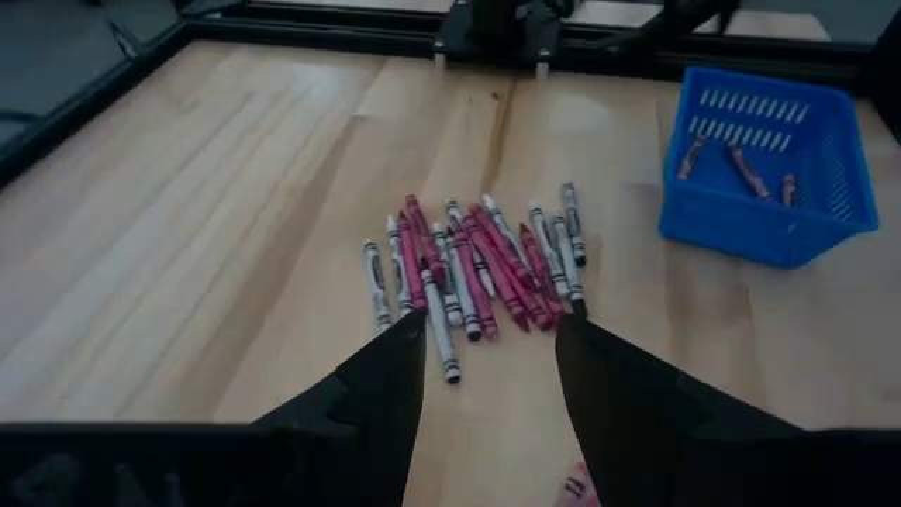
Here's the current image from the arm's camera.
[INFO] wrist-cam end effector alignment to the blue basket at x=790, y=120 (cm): right 25.4, up 3.6
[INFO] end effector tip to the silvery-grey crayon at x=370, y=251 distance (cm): 21.5
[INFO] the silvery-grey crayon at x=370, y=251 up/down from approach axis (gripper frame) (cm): down 4.7
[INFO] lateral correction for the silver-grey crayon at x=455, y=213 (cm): left 1.0
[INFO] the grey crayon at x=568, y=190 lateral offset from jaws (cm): right 7.5
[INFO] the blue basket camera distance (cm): 35.5
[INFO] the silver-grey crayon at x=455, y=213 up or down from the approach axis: down
